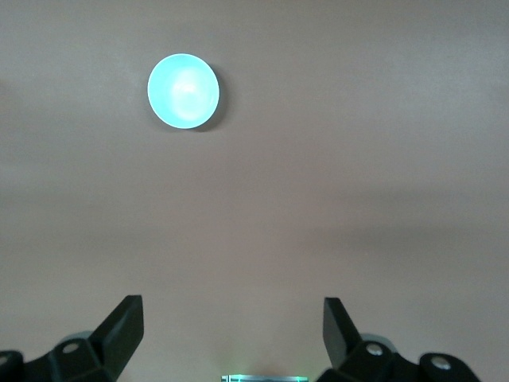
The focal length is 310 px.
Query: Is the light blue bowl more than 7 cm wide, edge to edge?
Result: Yes
